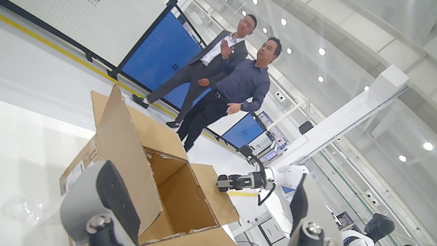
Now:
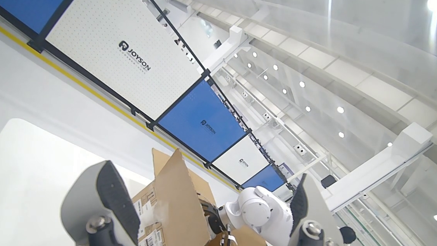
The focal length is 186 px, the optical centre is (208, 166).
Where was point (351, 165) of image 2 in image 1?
[328, 110]
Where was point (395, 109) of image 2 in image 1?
[376, 50]
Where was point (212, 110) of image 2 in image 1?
[184, 53]
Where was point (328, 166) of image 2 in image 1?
[306, 113]
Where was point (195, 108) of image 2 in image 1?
[164, 50]
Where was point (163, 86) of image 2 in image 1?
[121, 21]
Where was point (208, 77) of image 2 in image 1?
[179, 12]
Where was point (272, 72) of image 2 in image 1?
[251, 7]
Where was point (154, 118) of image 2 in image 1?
[116, 64]
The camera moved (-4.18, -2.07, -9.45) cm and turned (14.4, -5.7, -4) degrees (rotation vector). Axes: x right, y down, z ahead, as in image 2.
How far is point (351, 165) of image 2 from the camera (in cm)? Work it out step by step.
In image 1: (328, 110)
Lens distortion: small
Corrected for the turn = (328, 110) rotated by (-14.4, 5.7, 4) degrees = (353, 165)
Parallax in x = 353 - 351 = 2 px, too small to triangulate
Depth by eye ≈ 724.4 cm
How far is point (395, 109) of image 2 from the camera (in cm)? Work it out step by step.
In image 1: (376, 50)
Lens distortion: too large to triangulate
Depth by eye ≈ 511.5 cm
